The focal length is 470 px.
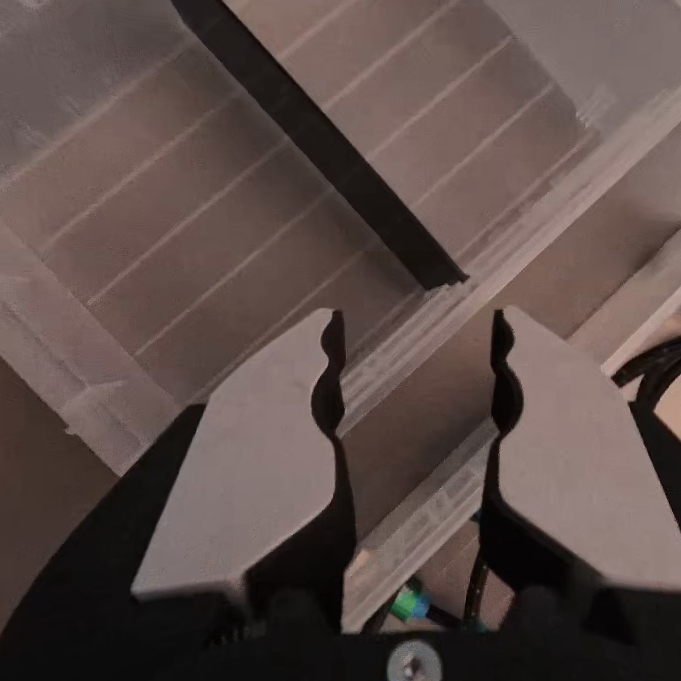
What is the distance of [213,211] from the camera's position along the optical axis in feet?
0.838

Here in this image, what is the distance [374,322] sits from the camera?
0.248 metres

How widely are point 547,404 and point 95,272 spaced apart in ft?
0.780

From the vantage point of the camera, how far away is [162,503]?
0.079 metres

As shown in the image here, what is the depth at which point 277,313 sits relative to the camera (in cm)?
25.1

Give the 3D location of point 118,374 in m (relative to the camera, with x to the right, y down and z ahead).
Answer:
(-0.097, 0.015, 0.235)

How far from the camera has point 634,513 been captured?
0.064 m

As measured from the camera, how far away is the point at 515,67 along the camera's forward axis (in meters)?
0.247

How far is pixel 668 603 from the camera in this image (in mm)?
54

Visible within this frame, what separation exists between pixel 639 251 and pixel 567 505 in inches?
8.99

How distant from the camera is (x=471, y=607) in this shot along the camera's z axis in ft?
0.664

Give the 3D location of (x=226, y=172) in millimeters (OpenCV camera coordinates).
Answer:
(-55, -86, 256)

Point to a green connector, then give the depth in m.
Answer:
(407, 610), 0.226 m
